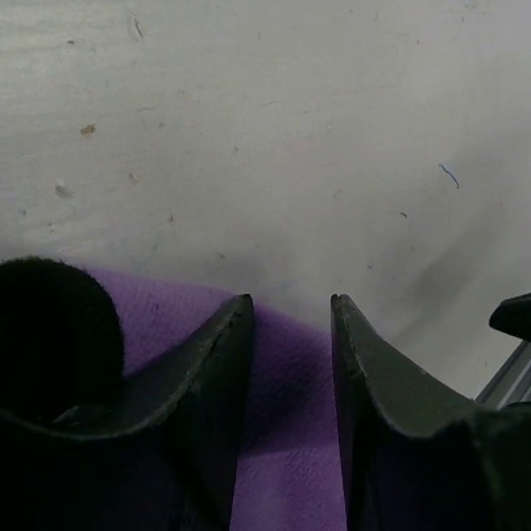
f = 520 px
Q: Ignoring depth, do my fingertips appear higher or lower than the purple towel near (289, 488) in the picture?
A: In the picture, the fingertips appear higher than the purple towel near (289, 488).
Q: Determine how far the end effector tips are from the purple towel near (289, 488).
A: About 6.1 centimetres from the purple towel near (289, 488).
